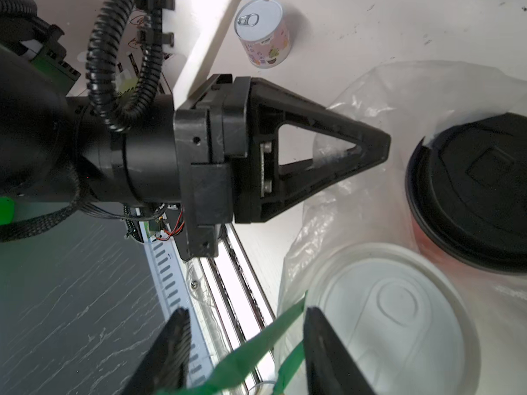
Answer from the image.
### how much further does the gripper need to advance to be level with the white lid at pixel [258, 18]
Answer in a sentence.
Depth-wise, along the approach, the white lid at pixel [258, 18] lies in front of the fingers by 40.6 cm.

### Is the white lid at pixel [258, 18] left or right of the robot hand? Answer in a sentence.
With the gripper as reference, the white lid at pixel [258, 18] sits to the right.

### How far off are the gripper fingertips from the black lid at pixel [502, 186]? Answer in a sentence.
The black lid at pixel [502, 186] lies roughly 15.3 cm from the fingertips.

